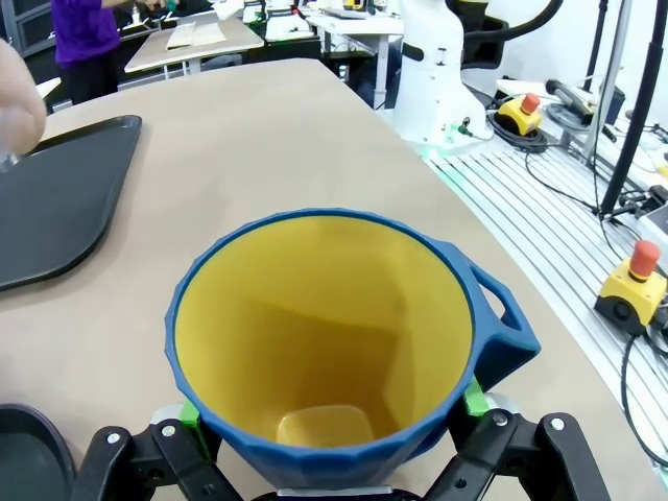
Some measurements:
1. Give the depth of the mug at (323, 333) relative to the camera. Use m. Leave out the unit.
0.145
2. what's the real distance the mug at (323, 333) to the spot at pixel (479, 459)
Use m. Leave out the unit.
0.081
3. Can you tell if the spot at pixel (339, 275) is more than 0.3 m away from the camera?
No
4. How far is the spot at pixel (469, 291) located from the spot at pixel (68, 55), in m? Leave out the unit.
1.845
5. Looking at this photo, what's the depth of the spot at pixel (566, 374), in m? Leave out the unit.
0.198
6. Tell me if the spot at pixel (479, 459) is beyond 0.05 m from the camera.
Yes
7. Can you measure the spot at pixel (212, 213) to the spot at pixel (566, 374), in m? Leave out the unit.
0.298
